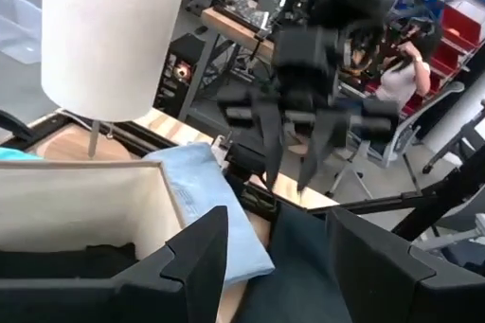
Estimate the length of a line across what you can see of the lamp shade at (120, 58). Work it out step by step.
Real span ≈ 15.7 cm
Edges: (42, 58), (164, 58)
Apparent span = 164 - 42 = 122 px
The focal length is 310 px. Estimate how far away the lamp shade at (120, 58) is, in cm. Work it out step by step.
Depth = focal length · real span / apparent span = 310 · 15.7 / 122 = 39.9 cm
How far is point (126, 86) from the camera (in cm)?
42.2
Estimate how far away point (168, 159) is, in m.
0.54
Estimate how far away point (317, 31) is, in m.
0.26
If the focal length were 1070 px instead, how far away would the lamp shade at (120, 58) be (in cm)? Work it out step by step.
Depth = focal length · real span / apparent span = 1070 · 15.7 / 122 = 137.7 cm
